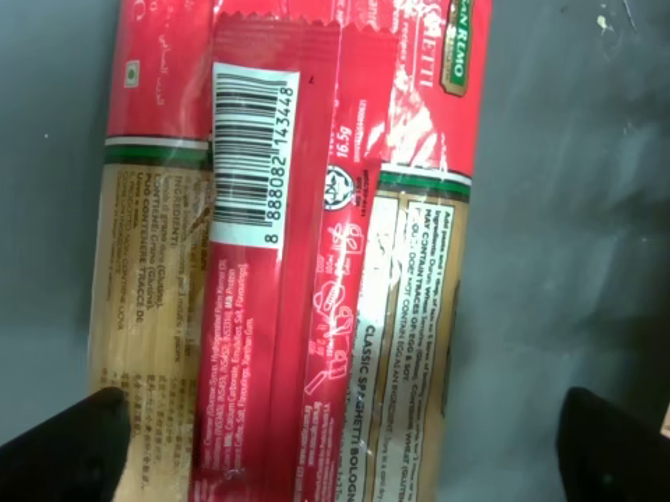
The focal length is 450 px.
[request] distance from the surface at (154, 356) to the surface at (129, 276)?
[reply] 1.6 centimeters
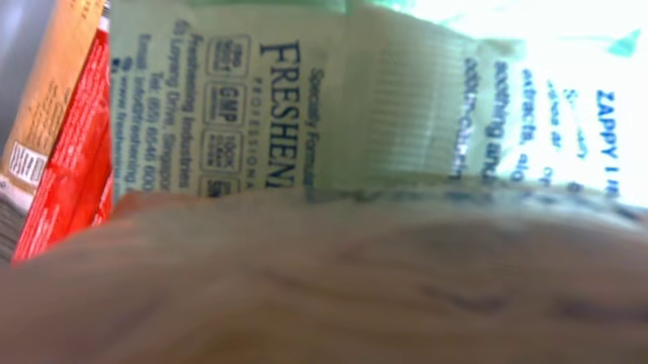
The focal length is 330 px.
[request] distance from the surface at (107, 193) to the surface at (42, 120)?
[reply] 3.6 centimeters
